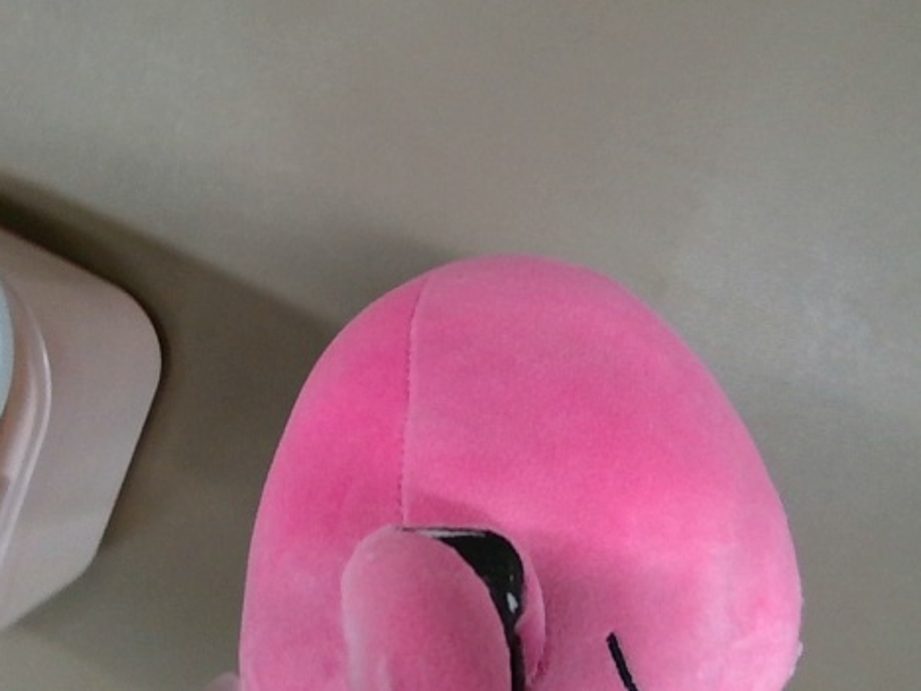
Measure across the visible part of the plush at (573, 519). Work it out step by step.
True size ≈ 14.9 cm
Opposite edges: (241, 643), (754, 453)
Apparent size = sqrt((754 - 241)^2 + (643 - 453)^2) = 547 px
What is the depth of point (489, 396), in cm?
19.7
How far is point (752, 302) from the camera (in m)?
0.40
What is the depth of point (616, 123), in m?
0.40
